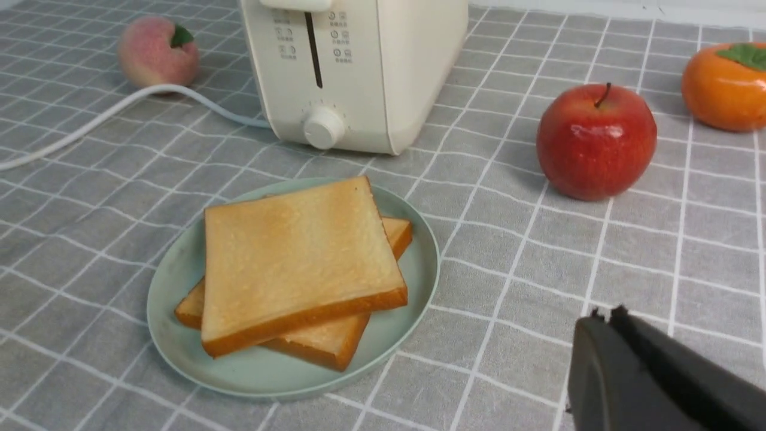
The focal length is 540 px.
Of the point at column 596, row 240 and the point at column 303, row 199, the point at column 303, row 199 is higher.
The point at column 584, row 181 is 3 cm above the tabletop.
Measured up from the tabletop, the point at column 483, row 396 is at 0 cm.
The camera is 27 cm above the tabletop.
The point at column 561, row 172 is 3 cm above the tabletop.
